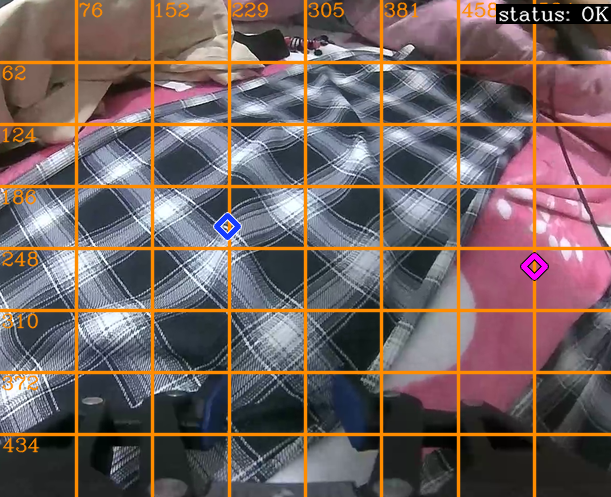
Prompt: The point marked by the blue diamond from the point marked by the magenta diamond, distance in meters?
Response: approximately 0.198 m

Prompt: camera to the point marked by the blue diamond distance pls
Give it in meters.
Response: approximately 0.207 m

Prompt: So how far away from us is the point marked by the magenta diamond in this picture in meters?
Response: approximately 0.220 m

